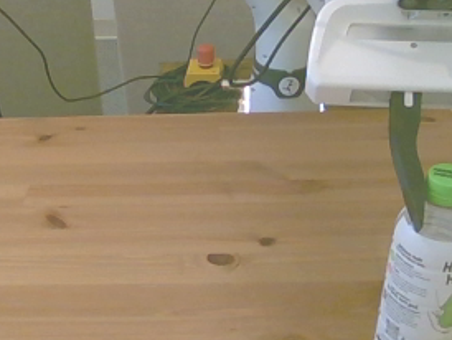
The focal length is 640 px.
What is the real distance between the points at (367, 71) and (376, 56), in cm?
1.5
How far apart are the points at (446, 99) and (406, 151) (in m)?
0.066
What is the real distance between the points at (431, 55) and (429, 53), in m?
0.002
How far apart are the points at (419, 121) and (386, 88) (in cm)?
3.3
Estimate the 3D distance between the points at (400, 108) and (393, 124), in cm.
1.3
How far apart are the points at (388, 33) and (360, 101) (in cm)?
5.4
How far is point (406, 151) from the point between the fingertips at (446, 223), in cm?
5.6
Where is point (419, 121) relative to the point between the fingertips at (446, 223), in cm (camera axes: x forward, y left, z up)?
1.8, 1.2, 7.1
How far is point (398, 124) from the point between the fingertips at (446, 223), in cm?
7.6
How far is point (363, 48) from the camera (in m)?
0.477
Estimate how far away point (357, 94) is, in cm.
49.4
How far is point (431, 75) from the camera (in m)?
0.462
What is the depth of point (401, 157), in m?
0.450
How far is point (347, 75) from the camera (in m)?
0.471
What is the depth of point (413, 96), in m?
0.465
